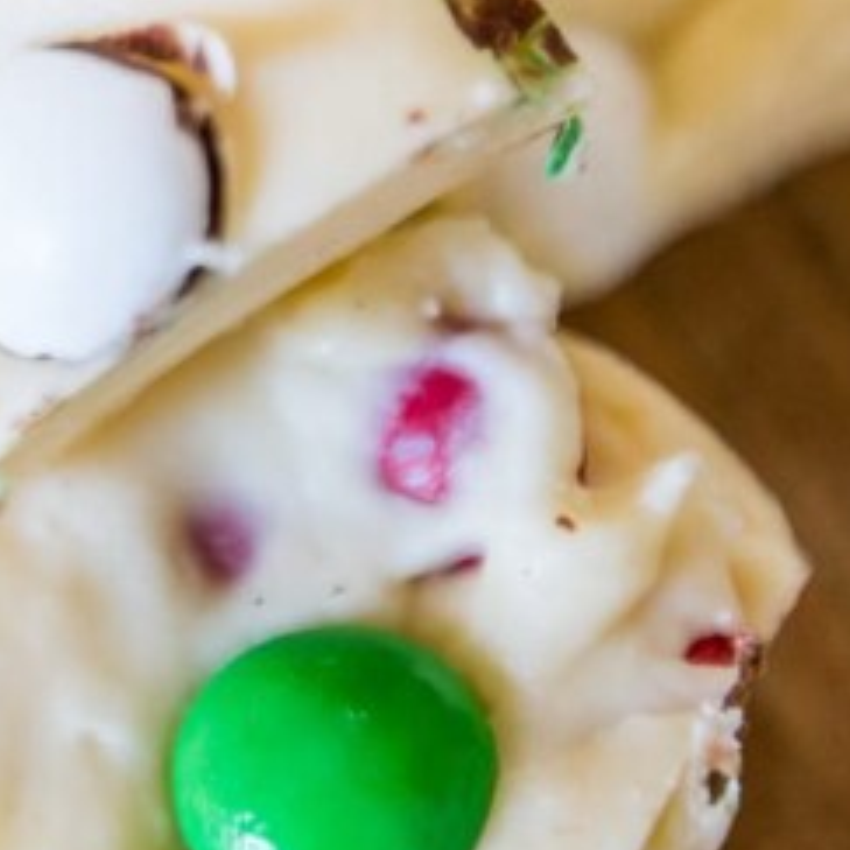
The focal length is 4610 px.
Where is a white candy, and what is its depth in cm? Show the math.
Pixel: (68, 204)
Opposite edges: (36, 355), (99, 57)
Size in the image = √((99 - 36)² + (355 - 57)²) = 305 px
Real size ≈ 1.2 cm
Distance = focal length · real size / size in the image = 4610 · 1.2 / 305 = 18.1 cm
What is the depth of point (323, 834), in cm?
19.5
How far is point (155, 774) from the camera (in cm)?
20.3
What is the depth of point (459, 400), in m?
0.202
